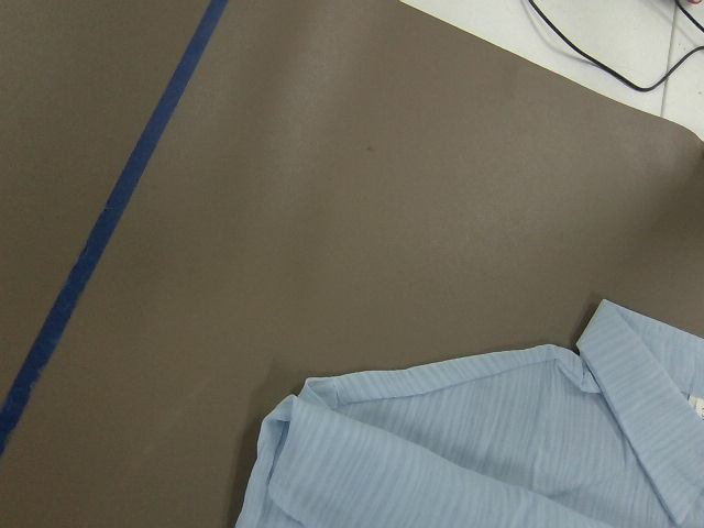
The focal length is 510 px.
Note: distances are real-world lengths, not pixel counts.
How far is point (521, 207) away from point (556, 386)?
0.378ft

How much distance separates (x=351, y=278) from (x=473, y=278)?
0.077 meters

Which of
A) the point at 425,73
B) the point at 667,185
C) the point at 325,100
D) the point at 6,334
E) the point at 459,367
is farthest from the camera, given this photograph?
the point at 667,185

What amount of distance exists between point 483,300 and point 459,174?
8.3cm

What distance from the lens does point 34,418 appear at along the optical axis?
24.1cm

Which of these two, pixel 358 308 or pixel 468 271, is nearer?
pixel 358 308

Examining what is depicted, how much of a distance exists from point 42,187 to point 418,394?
23.1cm

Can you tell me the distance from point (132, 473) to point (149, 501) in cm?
1.5

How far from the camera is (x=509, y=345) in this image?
309mm

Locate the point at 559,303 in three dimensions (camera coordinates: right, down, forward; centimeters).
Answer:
(13.1, 2.3, 32.5)

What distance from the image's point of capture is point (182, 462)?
0.252 meters

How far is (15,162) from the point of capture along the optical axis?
26.7 cm

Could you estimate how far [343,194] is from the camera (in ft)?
1.011

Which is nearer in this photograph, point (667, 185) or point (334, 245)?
point (334, 245)

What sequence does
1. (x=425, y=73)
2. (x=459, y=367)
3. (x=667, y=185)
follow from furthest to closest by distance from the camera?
1. (x=667, y=185)
2. (x=425, y=73)
3. (x=459, y=367)

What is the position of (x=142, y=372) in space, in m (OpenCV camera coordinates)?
(-0.106, 0.053, 0.258)

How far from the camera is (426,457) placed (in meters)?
0.278

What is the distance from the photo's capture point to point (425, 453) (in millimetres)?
278

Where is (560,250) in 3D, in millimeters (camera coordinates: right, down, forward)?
(136, -11, 335)

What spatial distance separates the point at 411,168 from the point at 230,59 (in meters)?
0.130

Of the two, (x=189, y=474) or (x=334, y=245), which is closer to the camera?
(x=189, y=474)

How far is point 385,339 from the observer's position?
29.2cm

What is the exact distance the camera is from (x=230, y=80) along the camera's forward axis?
30.9cm
